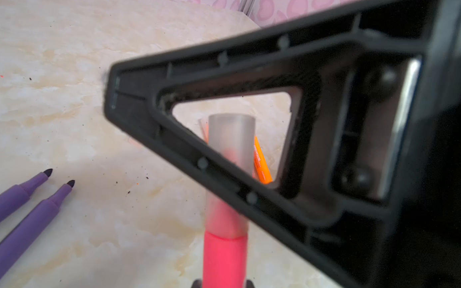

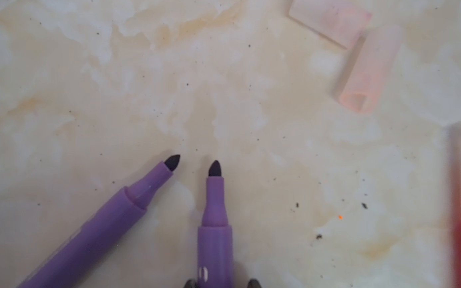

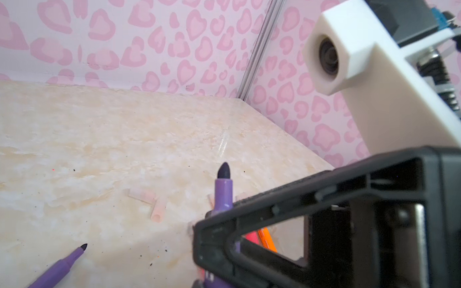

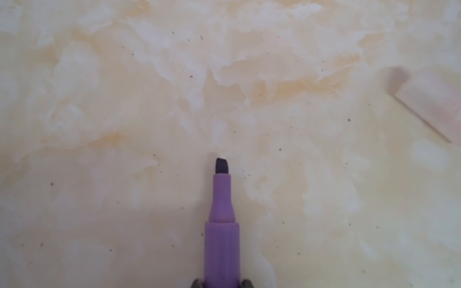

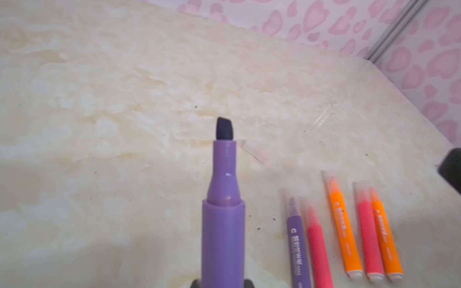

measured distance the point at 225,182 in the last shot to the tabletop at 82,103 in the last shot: 0.254 m.
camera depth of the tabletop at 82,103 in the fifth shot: 0.252 m.
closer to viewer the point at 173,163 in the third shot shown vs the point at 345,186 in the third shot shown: The point at 345,186 in the third shot shown.
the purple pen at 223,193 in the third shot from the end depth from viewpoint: 0.093 m.
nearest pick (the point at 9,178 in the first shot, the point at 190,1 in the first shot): The point at 9,178 in the first shot.
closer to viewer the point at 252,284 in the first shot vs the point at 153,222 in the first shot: The point at 252,284 in the first shot.
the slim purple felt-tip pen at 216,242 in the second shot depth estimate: 0.083 m.
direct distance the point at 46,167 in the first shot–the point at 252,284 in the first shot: 0.214 m.
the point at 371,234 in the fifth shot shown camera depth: 0.273 m.
